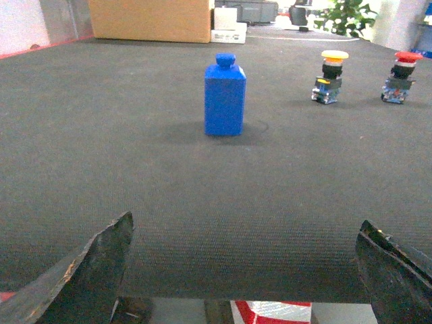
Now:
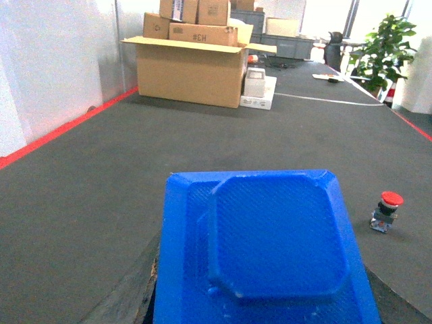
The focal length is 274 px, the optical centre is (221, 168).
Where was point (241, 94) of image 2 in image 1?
[212, 27]
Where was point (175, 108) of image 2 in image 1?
[137, 44]
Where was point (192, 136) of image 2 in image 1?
[160, 58]
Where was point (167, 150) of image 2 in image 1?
[130, 66]
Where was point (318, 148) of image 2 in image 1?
[303, 61]
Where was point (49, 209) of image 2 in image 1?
out of view
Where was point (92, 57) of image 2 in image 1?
out of view
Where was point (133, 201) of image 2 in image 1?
[89, 96]
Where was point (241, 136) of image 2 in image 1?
hidden
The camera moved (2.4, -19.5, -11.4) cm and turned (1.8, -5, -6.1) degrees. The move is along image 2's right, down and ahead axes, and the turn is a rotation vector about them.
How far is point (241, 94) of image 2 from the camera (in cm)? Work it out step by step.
Match in image 1: (212, 27)
Lens distortion: small
With the camera's turn undone = (212, 27) rotated by (-1.8, 5, 6.1) degrees = (250, 38)
Shift in y = 38 - 94 = -56 px
Pixels from centre = 38 - 168 = -130 px
Depth = (focal length * move down - pixels from centre * move ahead) / shift = (274 * (-19.5) - (-130) * (-11.4)) / (-56) = (-5343 - 1482) / (-56) = -6825 / (-56) = 121.9 cm
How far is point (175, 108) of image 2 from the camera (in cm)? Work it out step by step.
Match in image 1: (137, 44)
Lens distortion: small
With the camera's turn undone = (137, 44) rotated by (-1.8, 5, 6.1) degrees = (176, 50)
Shift in y = 50 - 108 = -58 px
Pixels from centre = 50 - 168 = -118 px
Depth = (focal length * move down - pixels from centre * move ahead) / shift = (274 * (-19.5) - (-118) * (-11.4)) / (-58) = (-5343 - 1345.2) / (-58) = -6688.2 / (-58) = 115.3 cm
